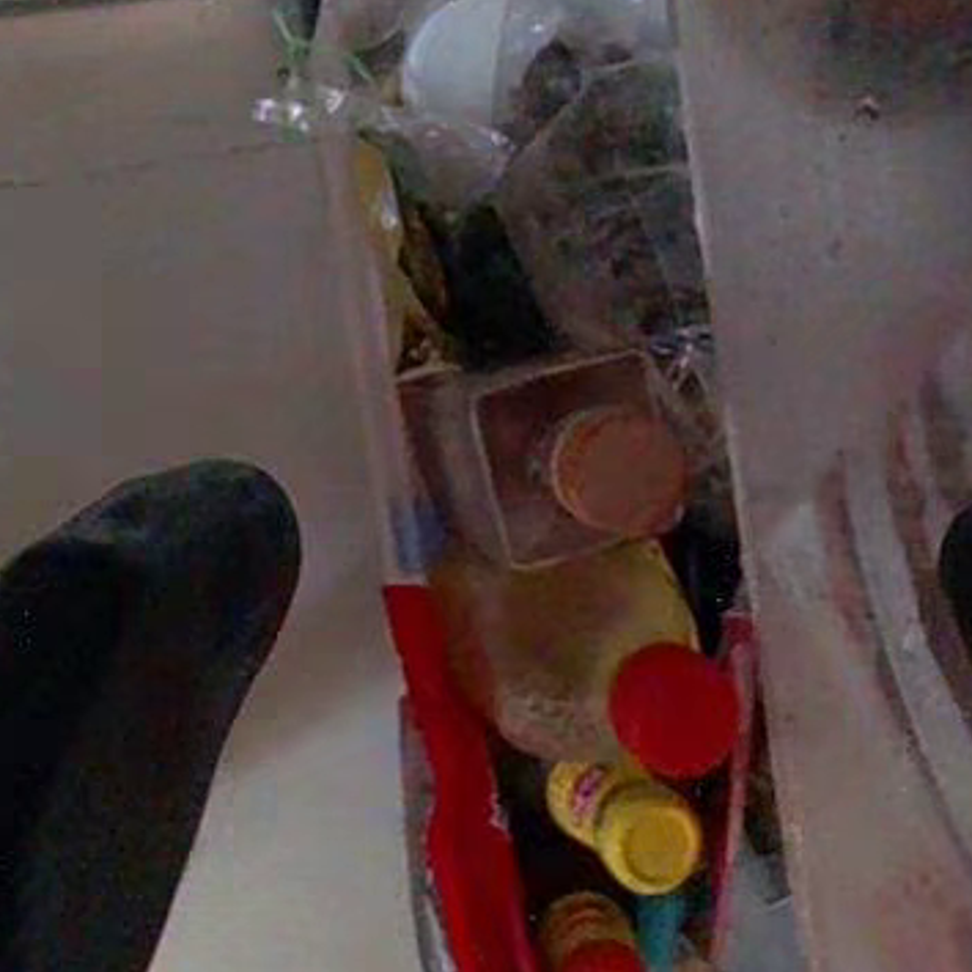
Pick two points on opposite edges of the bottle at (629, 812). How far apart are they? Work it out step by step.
Actual size ≈ 2.8 cm
Opposite edges: (597, 847), (657, 783)
Size in pixels = √((657 − 597)² + (847 − 783)²) = 88 px
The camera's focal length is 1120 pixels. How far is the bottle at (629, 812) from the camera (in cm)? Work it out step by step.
Depth = focal length × actual size ÷ size in pixels = 1120 × 2.8 ÷ 88 = 35.6 cm
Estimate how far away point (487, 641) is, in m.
0.397
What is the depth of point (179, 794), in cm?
7.8
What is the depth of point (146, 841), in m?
0.072
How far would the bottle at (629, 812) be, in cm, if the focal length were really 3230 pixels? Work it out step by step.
Depth = focal length × actual size ÷ size in pixels = 3230 × 2.8 ÷ 88 = 102.8 cm
